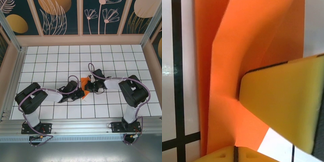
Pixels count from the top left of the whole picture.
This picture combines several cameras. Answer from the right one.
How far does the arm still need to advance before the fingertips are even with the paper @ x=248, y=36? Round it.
0.02 metres
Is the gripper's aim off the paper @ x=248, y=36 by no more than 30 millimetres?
No
